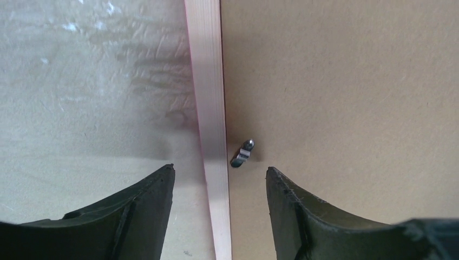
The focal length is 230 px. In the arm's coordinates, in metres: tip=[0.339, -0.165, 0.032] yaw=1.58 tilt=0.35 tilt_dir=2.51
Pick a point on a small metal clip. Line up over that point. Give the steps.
Small metal clip: at (241, 156)
Spot straight below the gripper: (217, 157)
Offset right in the image ≈ 0.017 m
Offset up in the image ≈ -0.001 m
Image right, in the arm's axes = (cos(yaw), sin(yaw)) = (cos(1.58), sin(1.58)) = (-0.009, 1.000)
Image up, in the arm's axes = (-sin(yaw), cos(yaw)) = (-1.000, -0.009)
Move = offset right × image right + offset up × image up = 0.017 × (-0.009, 1.000) + (-0.001) × (-1.000, -0.009) = (0.001, 0.017) m
Goal = tip + move = (0.339, -0.165) + (0.001, 0.017) = (0.340, -0.148) m
Length of the move = √(0.001² + 0.017²) = 0.017 m
Lined up to begin with (within 0.02 m)? 0.017 < 0.02, so yes
